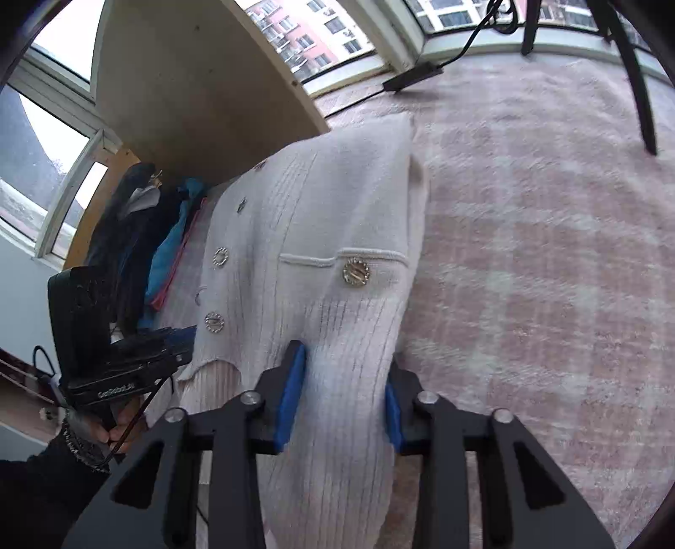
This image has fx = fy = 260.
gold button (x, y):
column 355, row 271
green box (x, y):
No green box visible
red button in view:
0
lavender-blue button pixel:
Not in the image
